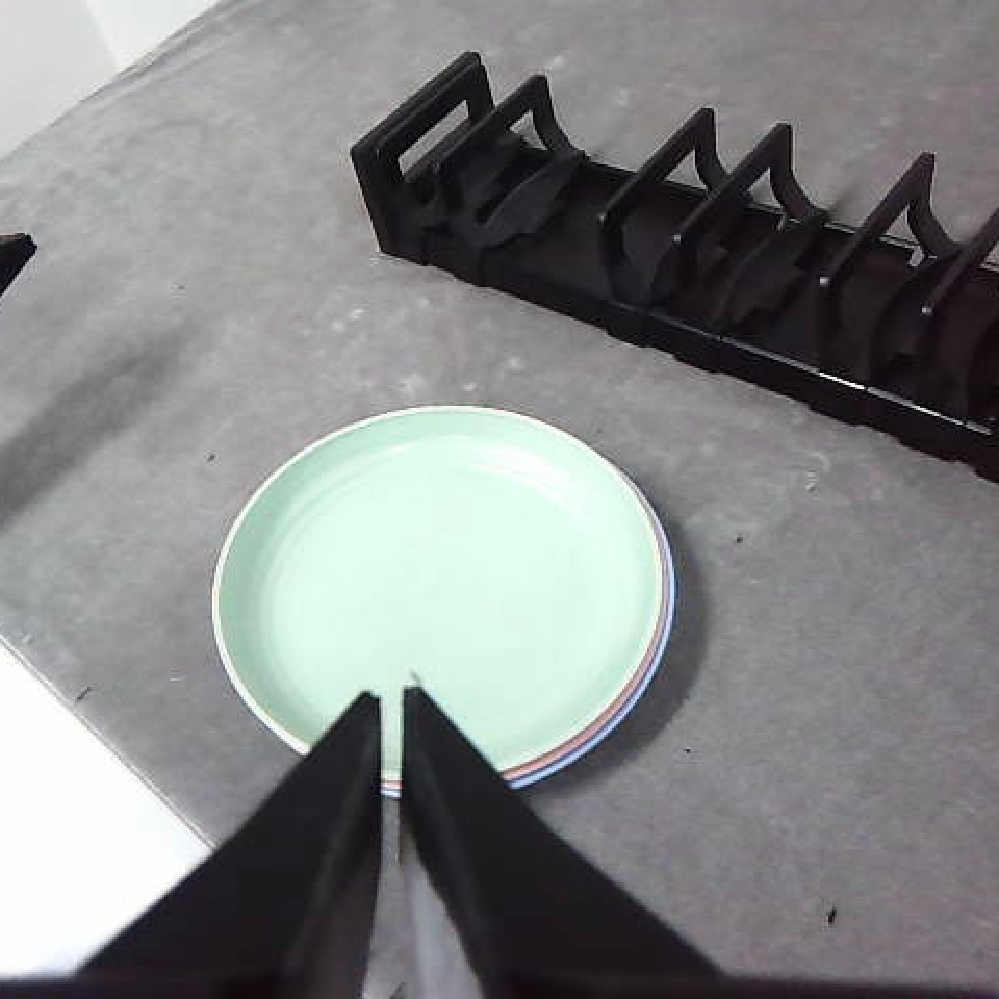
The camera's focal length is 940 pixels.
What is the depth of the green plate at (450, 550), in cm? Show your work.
Physical span ≈ 20.7 cm
Opposite edges: (212, 608), (672, 585)
Span in the image = √((672 − 212)² + (608 − 585)²) = 461 px
Depth = focal length × physical span ÷ span in the image = 940 × 20.7 ÷ 461 = 42.2 cm
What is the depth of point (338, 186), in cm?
70.3
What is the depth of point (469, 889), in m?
0.08
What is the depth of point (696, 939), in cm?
33.9
